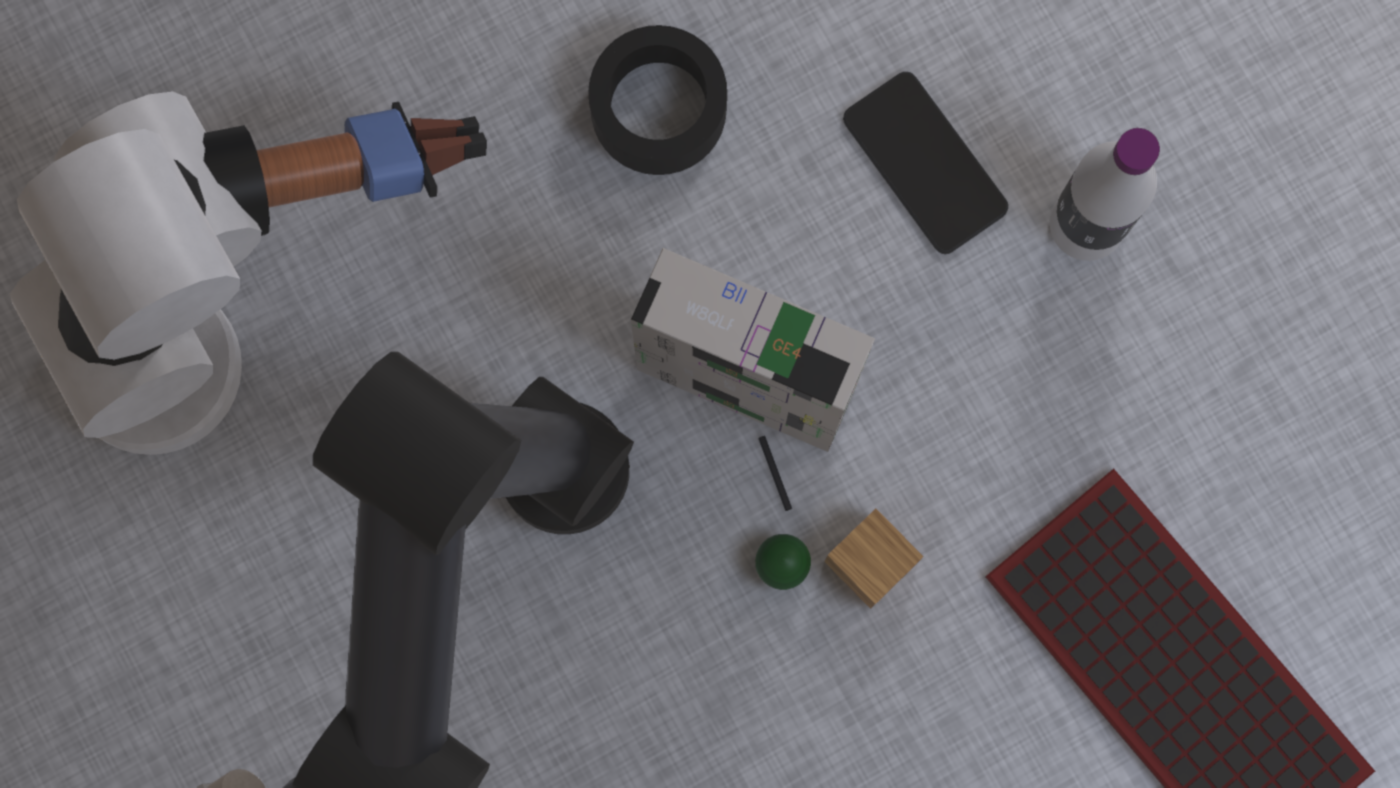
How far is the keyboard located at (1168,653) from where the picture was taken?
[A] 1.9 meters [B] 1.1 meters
[A]
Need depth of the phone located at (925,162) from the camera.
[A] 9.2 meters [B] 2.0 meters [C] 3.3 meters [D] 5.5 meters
[B]
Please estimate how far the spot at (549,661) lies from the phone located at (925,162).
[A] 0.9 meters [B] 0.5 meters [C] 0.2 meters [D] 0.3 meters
[B]
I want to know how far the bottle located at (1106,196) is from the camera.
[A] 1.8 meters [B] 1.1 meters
[A]
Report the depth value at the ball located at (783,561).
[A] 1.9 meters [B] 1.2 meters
[A]
